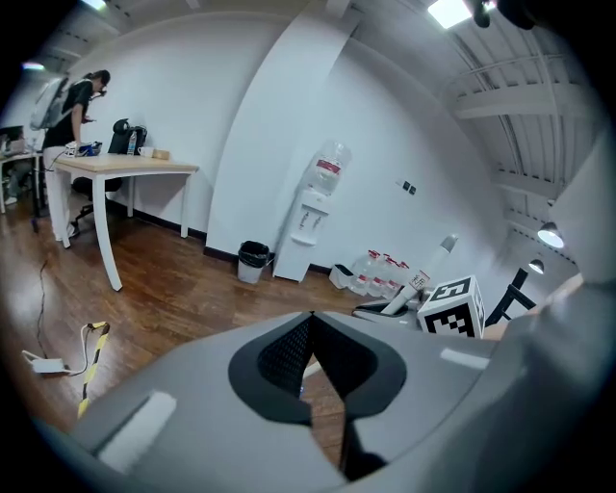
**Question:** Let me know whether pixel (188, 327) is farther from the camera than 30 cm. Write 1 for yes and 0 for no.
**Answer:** 1

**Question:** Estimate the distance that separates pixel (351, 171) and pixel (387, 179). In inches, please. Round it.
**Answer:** 17 in

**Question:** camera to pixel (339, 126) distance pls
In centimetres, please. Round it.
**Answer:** 116 cm

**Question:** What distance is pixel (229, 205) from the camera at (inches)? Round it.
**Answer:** 43 in

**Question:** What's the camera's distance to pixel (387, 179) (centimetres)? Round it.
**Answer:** 142 cm

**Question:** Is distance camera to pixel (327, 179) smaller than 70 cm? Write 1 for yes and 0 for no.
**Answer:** 0

